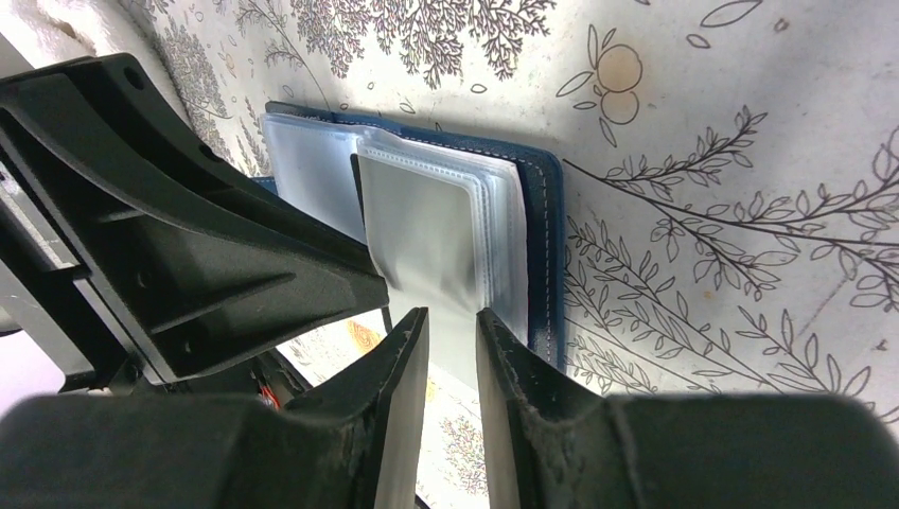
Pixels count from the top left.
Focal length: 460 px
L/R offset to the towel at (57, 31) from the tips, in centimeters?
Left 23.9 centimeters

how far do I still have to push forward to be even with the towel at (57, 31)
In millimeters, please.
201 millimeters

